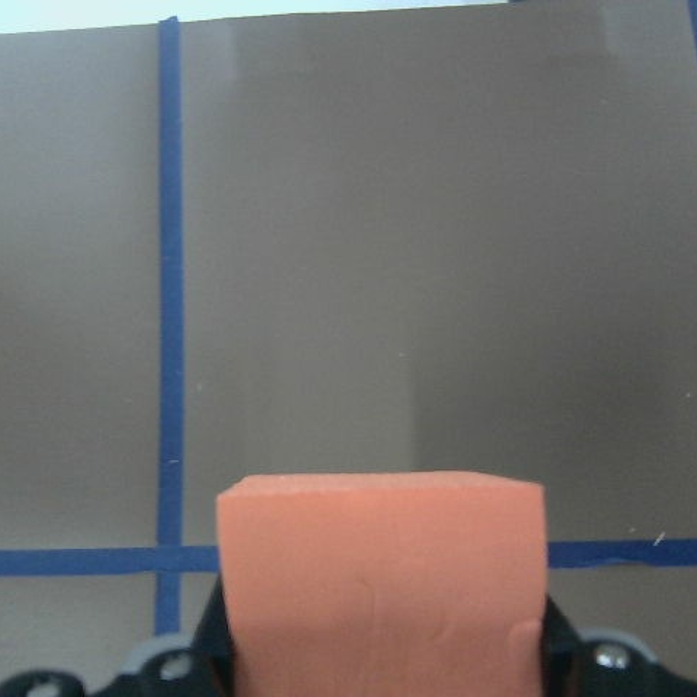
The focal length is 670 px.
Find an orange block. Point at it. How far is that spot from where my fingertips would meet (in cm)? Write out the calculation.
Where the fingertips would meet: pixel (371, 593), depth ≈ 16.0 cm
Orange block: pixel (373, 584), depth ≈ 12.0 cm
Forward = object depth - fingertip depth = 12.0 - 16.0 = -4.0 cm
Right of the fingertips ≈ -0.3 cm
Down from the fingertips ≈ -1.6 cm
Total distance = √(forward² + right² + down²) = √((-4.0)² + (-0.3)² + (-1.6)²) = 4.3 cm
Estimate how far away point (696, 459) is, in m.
0.249
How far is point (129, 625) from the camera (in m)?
0.251
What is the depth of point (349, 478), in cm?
14.9
